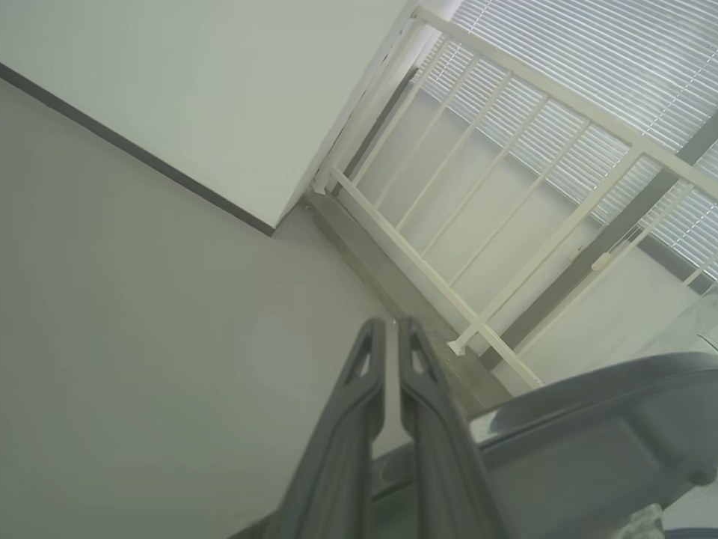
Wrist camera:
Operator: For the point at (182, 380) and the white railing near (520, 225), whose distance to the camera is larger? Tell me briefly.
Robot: The white railing near (520, 225) is further.
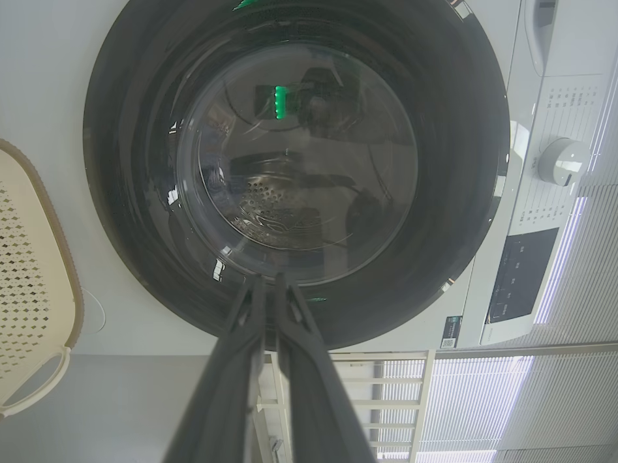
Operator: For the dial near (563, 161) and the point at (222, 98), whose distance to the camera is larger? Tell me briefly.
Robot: The dial near (563, 161) is further.
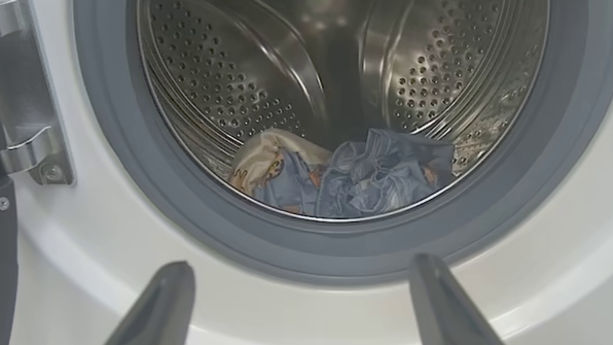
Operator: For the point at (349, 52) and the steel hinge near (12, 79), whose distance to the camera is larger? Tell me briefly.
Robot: The point at (349, 52) is further.
